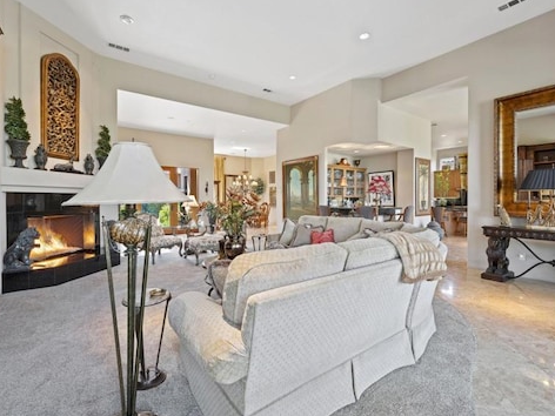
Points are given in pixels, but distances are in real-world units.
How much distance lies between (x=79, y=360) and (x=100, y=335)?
40 cm

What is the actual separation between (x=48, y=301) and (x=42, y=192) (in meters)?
1.65

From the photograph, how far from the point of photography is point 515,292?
385 centimetres

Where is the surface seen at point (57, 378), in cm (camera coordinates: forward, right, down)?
(198, -147, 114)

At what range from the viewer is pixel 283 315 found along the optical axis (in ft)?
4.25

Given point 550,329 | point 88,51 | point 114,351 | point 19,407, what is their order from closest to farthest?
point 19,407 < point 114,351 < point 550,329 < point 88,51

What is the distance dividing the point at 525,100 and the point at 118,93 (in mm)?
6761

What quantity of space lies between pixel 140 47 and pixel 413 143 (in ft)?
21.1

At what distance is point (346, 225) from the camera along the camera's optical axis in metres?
4.36

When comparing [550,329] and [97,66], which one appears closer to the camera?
[550,329]

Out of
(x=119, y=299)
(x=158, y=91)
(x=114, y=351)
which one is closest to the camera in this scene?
(x=114, y=351)

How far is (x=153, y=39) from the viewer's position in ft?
15.7

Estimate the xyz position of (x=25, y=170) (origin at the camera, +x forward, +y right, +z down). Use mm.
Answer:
(3830, -3336, -497)

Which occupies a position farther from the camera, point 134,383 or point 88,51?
point 88,51

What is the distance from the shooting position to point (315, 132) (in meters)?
7.64

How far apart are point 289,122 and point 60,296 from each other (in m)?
6.60

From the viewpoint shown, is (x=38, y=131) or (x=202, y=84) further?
(x=202, y=84)

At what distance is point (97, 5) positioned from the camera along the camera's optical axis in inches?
153

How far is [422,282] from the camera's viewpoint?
2.19 meters

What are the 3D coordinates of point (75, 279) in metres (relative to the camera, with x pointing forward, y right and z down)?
(4.29, -2.94, 1.03)

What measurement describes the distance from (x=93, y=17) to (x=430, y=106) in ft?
22.2

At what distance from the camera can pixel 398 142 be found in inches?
281

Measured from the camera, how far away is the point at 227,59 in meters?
5.53
